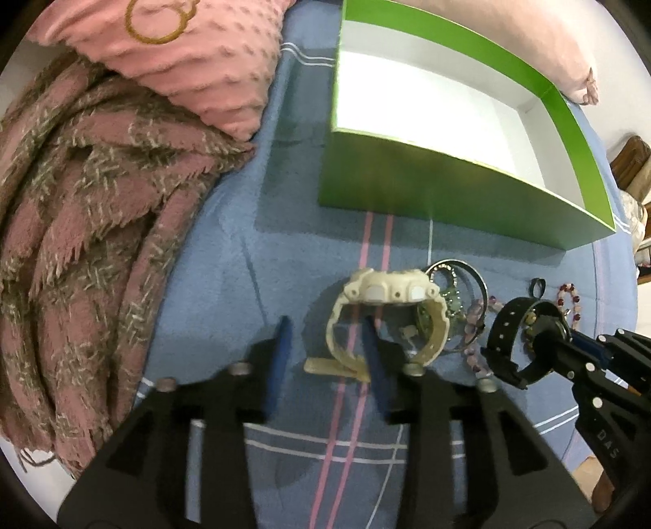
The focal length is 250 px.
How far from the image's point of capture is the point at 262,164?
15.9cm

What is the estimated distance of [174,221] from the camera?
12.6 centimetres

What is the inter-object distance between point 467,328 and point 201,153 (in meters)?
0.210

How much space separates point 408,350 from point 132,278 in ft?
0.571

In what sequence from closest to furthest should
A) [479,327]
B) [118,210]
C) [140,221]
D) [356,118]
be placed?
[118,210]
[140,221]
[479,327]
[356,118]

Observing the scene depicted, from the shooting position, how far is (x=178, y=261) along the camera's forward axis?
0.466 ft

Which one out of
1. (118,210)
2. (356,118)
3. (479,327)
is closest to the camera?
(118,210)

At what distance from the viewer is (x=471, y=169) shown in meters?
0.097

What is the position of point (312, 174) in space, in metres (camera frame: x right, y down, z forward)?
(-0.009, -0.058, 0.163)

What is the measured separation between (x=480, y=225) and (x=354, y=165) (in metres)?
0.115

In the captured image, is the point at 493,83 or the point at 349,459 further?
the point at 493,83

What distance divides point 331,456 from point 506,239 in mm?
211

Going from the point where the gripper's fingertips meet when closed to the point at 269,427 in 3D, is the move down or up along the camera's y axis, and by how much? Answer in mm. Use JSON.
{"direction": "down", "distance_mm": 68}

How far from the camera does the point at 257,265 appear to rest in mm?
147

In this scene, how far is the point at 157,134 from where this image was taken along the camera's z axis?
10.9cm

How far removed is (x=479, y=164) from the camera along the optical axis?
93mm

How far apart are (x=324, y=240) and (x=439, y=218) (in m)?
0.081

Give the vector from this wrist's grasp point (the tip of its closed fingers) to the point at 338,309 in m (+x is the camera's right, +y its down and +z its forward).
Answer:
(0.006, -0.010, -0.010)

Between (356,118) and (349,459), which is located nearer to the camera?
(349,459)

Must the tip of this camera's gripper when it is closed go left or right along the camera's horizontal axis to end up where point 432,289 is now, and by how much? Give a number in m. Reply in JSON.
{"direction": "right", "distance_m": 0.052}

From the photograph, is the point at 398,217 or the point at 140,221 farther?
the point at 398,217

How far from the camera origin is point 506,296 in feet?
0.523

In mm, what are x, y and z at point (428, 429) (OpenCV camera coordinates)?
(27, 44, 50)

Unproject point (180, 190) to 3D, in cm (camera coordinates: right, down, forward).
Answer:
(-8.6, -4.1, 12.7)

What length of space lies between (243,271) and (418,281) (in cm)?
9.9

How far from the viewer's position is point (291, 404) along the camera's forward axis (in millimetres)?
131

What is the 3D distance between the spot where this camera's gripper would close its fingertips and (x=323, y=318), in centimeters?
1.4
